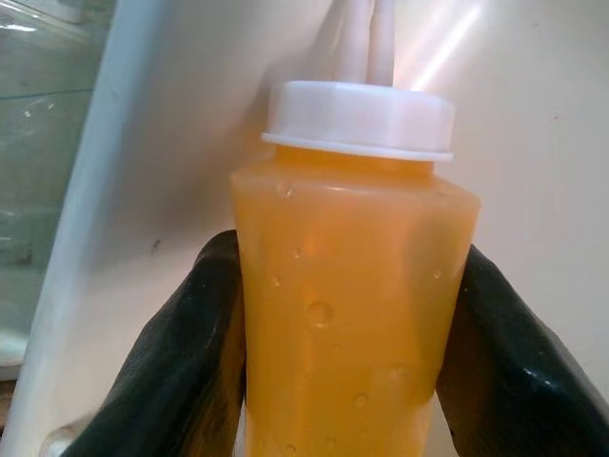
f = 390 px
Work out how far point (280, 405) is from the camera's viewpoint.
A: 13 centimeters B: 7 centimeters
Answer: B
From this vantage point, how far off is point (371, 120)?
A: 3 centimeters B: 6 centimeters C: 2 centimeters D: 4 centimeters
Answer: B
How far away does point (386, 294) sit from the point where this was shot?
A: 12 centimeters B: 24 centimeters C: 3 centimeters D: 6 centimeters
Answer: D
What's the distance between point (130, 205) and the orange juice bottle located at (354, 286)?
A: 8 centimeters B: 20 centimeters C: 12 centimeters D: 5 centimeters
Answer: D
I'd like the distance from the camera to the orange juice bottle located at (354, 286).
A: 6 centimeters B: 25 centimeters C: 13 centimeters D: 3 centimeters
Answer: A
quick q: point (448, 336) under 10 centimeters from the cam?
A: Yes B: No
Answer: A
